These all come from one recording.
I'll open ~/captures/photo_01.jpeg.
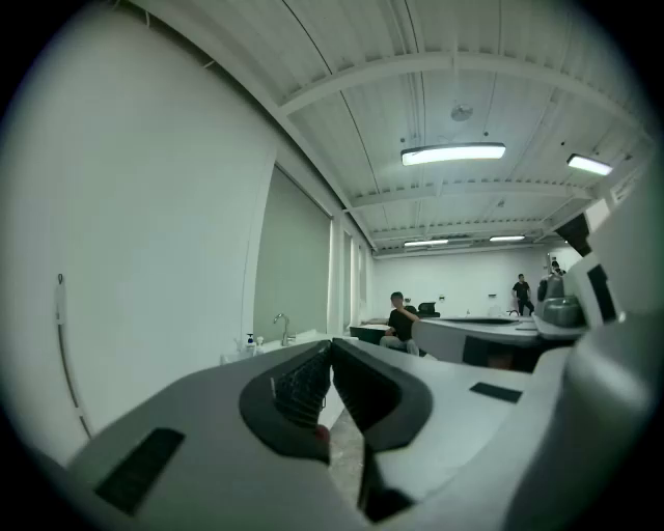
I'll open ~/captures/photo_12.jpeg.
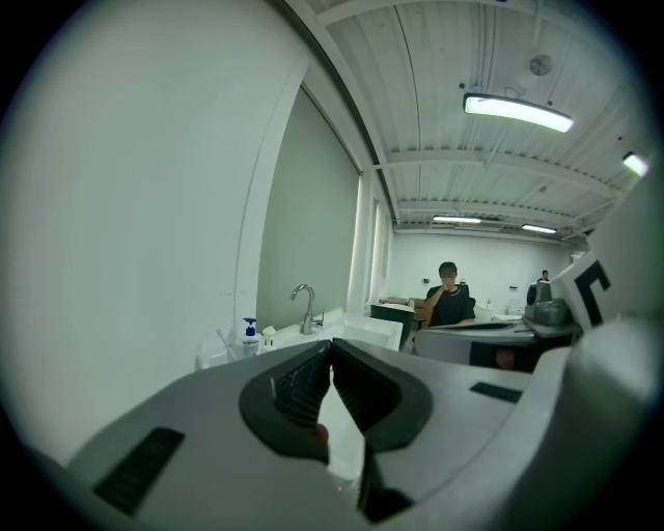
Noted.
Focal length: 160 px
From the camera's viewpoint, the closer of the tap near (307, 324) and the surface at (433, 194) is the tap near (307, 324).
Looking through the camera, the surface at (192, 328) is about 0.35 m away.
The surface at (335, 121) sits 1.18 m from the camera.
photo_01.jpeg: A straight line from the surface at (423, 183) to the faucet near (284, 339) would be 2.70 m long.
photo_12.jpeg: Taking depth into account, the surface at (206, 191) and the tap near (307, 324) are 0.68 m apart.
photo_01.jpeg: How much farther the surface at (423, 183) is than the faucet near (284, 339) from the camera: 0.92 m.
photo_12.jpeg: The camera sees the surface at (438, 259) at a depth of 3.91 m.
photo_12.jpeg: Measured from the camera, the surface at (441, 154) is 1.56 m away.
